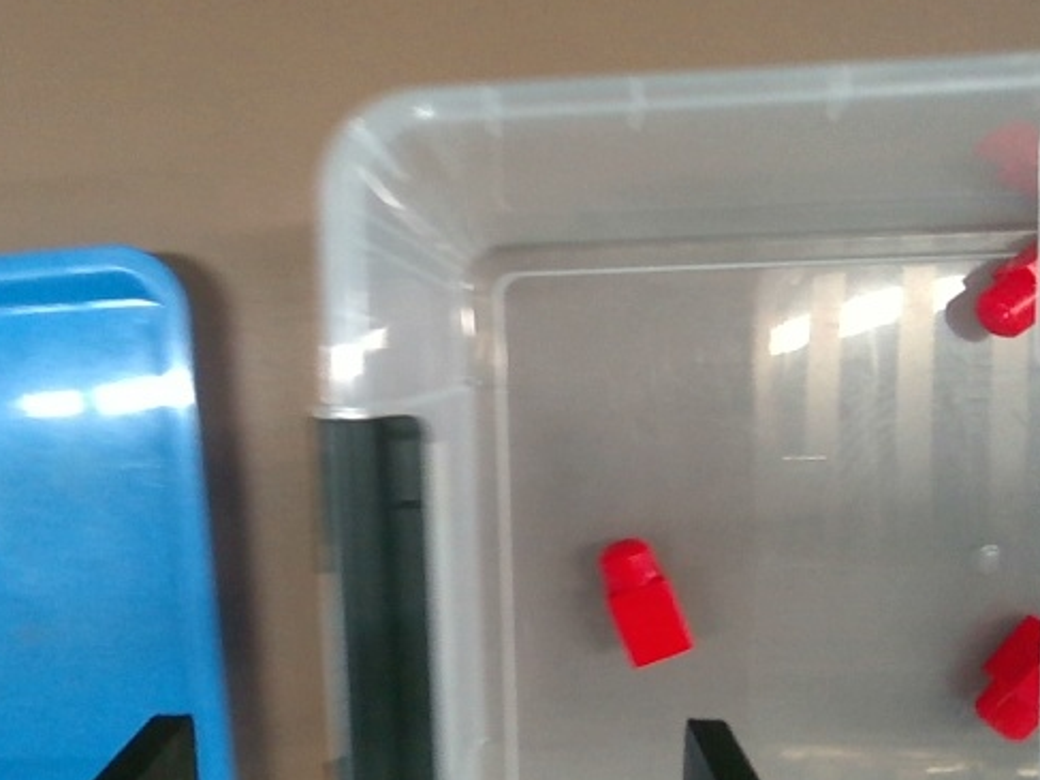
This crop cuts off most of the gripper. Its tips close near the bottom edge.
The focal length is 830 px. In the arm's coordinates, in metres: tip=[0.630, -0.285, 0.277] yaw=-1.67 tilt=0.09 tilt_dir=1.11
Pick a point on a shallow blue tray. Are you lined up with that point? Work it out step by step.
Shallow blue tray: at (7, 582)
Where the gripper would land: (515, 541)
Offset right in the picture ≈ -0.291 m
Offset up in the picture ≈ -0.024 m
Picture right, in the arm's axes = (cos(yaw), sin(yaw)) = (cos(-1.67), sin(-1.67)) = (-0.099, -0.995)
Picture up, in the arm's axes = (-sin(yaw), cos(yaw)) = (0.995, -0.099)
Move = offset right × picture right + offset up × picture up = -0.291 × (-0.099, -0.995) + (-0.024) × (0.995, -0.099) = (0.005, 0.292) m
New position = tip + move = (0.630, -0.285) + (0.005, 0.292) = (0.635, 0.007) m
Length of the move = √(0.005² + 0.292²) = 0.292 m
Lined up (within 0.02 m)? 0.292 ≥ 0.02, so no
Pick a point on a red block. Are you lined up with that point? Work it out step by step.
Red block: at (643, 605)
Where the gripper would land: (515, 541)
Offset right in the picture ≈ 0.063 m
Offset up in the picture ≈ -0.026 m
Picture right, in the arm's axes = (cos(yaw), sin(yaw)) = (cos(-1.67), sin(-1.67)) = (-0.099, -0.995)
Picture up, in the arm's axes = (-sin(yaw), cos(yaw)) = (0.995, -0.099)
Move = offset right × picture right + offset up × picture up = 0.063 × (-0.099, -0.995) + (-0.026) × (0.995, -0.099) = (-0.032, -0.060) m
New position = tip + move = (0.630, -0.285) + (-0.032, -0.060) = (0.598, -0.345) m
Length of the move = √((-0.032)² + (-0.060)²) = 0.068 m
Lined up (within 0.02 m)? 0.068 ≥ 0.02, so no
